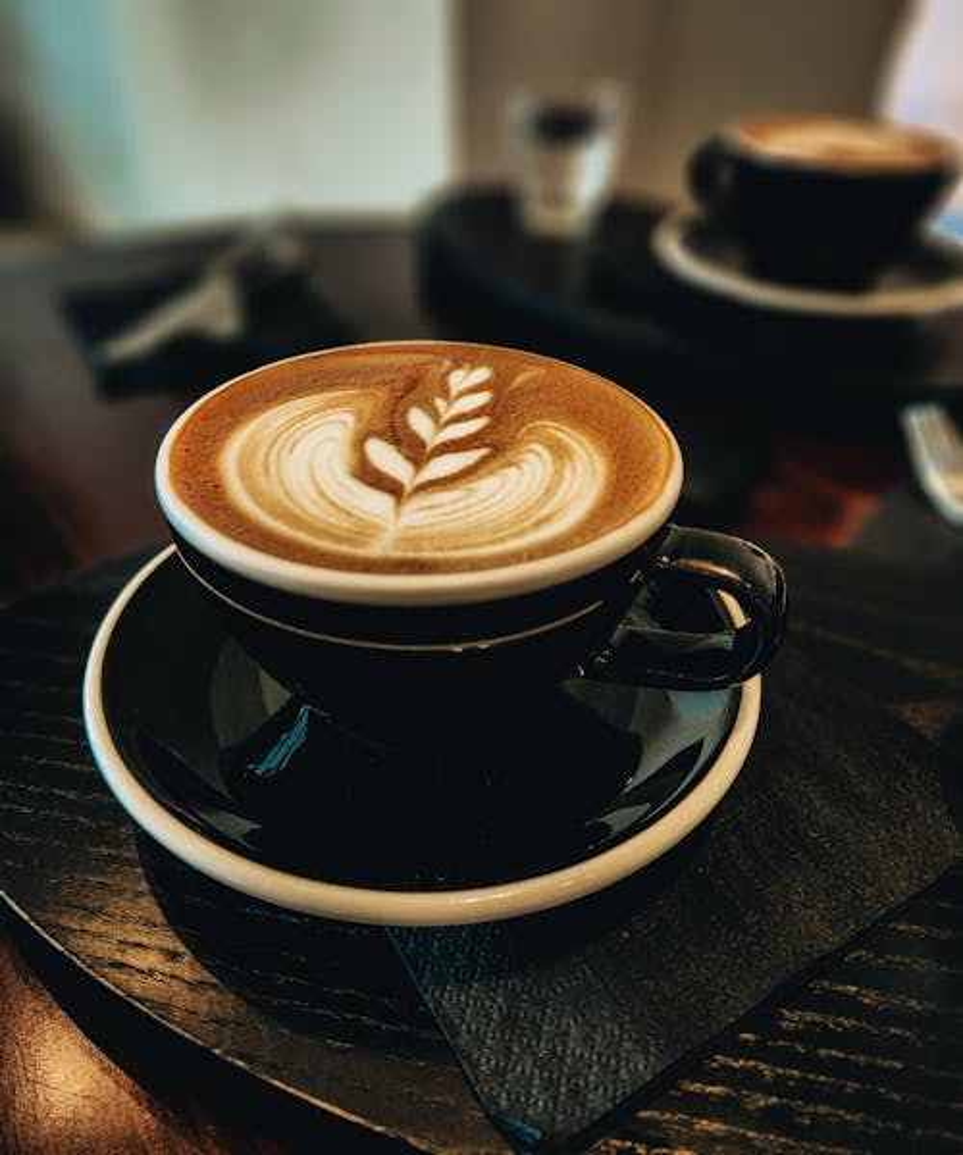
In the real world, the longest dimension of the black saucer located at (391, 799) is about 138 mm.
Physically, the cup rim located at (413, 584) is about 98 mm in length.
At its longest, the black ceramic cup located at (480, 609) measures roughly 120 mm.
